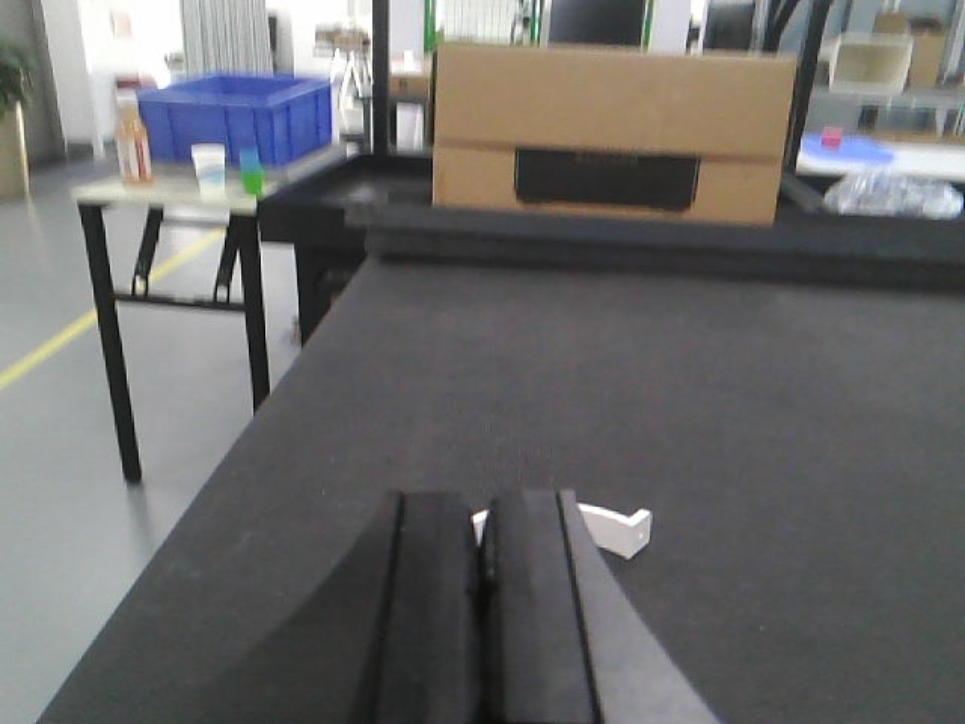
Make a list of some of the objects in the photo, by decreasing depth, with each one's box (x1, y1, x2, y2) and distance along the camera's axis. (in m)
- blue plastic crate: [139, 75, 332, 166]; 1.800 m
- white cup: [191, 143, 226, 195]; 1.636 m
- orange bottle: [115, 98, 152, 184]; 1.628 m
- small side table: [72, 176, 270, 483]; 1.596 m
- brown cardboard box: [434, 45, 796, 225]; 0.987 m
- white plastic part: [472, 504, 653, 560]; 0.485 m

